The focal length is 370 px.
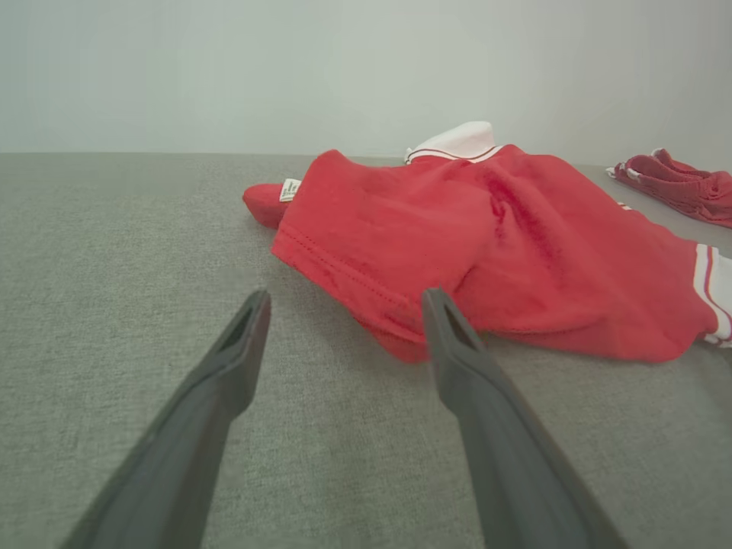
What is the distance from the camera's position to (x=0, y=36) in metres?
0.396

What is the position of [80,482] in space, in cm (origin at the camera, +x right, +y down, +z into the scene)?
(-10.8, 7.9, 12.5)

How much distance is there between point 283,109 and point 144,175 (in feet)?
0.978

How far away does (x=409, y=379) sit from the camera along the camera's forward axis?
0.187 metres

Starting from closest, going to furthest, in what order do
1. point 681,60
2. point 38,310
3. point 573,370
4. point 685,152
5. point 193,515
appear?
point 193,515 → point 38,310 → point 573,370 → point 681,60 → point 685,152

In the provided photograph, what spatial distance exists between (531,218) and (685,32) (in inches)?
30.21

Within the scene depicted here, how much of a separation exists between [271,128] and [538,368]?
507 mm

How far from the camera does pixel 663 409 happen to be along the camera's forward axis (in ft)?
0.671

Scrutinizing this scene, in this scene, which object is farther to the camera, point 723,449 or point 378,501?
point 723,449

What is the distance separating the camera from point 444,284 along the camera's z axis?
16.5 centimetres

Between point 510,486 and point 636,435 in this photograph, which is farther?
point 636,435

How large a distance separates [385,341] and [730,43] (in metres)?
1.051

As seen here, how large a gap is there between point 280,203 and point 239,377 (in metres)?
0.165

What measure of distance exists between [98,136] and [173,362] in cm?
48.6

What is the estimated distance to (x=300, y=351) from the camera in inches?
7.34

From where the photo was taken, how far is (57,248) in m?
0.212

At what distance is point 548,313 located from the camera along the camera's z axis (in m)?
0.207

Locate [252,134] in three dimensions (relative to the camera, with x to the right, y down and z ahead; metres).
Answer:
(-0.171, -0.213, 0.555)

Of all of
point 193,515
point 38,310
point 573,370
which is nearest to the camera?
point 193,515

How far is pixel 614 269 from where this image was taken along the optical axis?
0.248 meters

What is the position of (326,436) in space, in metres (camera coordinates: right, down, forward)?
(-0.017, 0.071, 0.157)

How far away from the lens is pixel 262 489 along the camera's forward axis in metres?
0.136

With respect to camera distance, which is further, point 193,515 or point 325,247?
point 325,247
